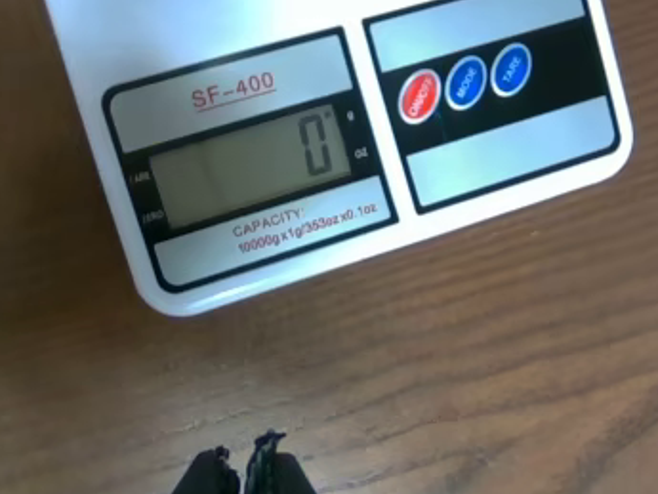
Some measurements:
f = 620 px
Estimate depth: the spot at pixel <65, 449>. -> Depth: 6.3 inches.
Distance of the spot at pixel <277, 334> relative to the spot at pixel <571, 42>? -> Straight line: 4.7 inches.
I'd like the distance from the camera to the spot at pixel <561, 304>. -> The camera is 7.9 inches from the spot at pixel <561, 304>.
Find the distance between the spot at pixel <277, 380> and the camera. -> Estimated at 6.9 inches.
